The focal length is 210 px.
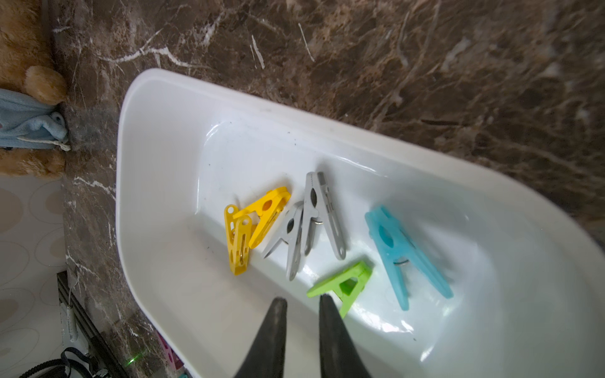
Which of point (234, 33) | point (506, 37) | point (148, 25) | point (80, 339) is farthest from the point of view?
point (80, 339)

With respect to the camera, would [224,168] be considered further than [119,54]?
No

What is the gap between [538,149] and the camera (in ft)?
0.314

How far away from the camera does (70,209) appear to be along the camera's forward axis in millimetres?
425

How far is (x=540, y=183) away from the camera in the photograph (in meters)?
0.097

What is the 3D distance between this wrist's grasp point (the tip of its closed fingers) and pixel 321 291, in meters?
0.055

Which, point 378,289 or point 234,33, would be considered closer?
point 378,289

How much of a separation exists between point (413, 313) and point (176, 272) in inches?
7.45

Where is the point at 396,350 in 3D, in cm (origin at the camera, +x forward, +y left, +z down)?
(13.5, -6.1, 9.7)

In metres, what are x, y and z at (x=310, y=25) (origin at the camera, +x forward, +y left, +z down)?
(0.140, -0.006, -0.100)

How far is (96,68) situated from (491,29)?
431mm

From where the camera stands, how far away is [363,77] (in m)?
0.128

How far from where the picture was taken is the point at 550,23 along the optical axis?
0.090m

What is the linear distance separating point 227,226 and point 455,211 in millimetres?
157

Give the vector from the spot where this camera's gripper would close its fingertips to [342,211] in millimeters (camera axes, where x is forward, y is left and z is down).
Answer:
(44, -27, -36)

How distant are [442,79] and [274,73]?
10.8 centimetres

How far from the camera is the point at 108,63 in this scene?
277mm

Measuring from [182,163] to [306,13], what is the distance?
0.485 ft

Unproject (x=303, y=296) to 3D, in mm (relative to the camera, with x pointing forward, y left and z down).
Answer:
(165, -2, 79)

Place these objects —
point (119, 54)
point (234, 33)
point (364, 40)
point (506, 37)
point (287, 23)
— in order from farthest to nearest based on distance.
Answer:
point (119, 54), point (234, 33), point (287, 23), point (364, 40), point (506, 37)

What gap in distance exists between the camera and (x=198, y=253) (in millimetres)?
210

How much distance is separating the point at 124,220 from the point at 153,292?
0.058 m

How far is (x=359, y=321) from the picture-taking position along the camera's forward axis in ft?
0.475

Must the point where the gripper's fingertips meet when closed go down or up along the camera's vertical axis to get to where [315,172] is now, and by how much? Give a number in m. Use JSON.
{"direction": "up", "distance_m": 0.060}

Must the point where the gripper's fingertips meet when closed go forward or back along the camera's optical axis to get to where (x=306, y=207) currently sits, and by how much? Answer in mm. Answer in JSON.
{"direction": "forward", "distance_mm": 45}

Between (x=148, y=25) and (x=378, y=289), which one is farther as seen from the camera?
(x=148, y=25)

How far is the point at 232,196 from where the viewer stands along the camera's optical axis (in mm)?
190
